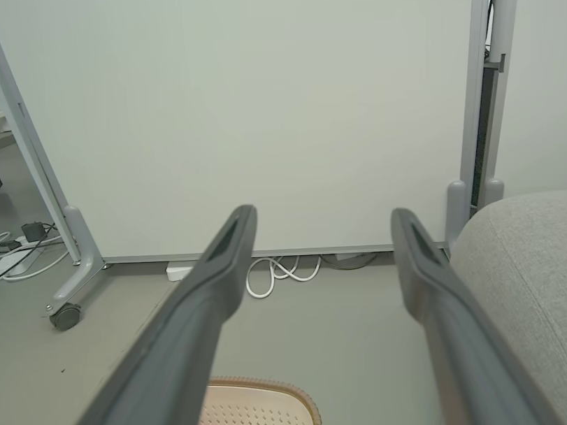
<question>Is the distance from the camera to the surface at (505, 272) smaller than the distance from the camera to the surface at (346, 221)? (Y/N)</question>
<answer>Y</answer>
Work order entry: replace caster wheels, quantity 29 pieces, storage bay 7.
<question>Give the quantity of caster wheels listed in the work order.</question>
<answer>The work order lists 29 pieces.</answer>
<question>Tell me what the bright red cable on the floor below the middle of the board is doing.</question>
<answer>The cable there is white, not red, and it lies in loose loops on the floor.</answer>
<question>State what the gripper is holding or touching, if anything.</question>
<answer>Nothing; the fingers are open and empty.</answer>
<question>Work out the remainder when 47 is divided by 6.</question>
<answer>The remainder is 5, since 6 times 7 is 42.</answer>
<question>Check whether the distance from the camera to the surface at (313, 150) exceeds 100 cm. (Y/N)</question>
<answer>N</answer>
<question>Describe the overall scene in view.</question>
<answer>A large white board on a grey metal frame with a caster stands on a grey floor, with cables lying behind and beneath it. A rounded, light grey fabric-covered object is at the right, and part of a beige item with small holes and a braided-looking rim shows at the bottom. Two grey gripper fingers reach in from the lower edge.</answer>
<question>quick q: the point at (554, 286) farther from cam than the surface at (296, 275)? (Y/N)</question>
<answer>N</answer>
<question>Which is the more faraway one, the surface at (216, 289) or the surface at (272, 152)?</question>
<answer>surface at (272, 152)</answer>
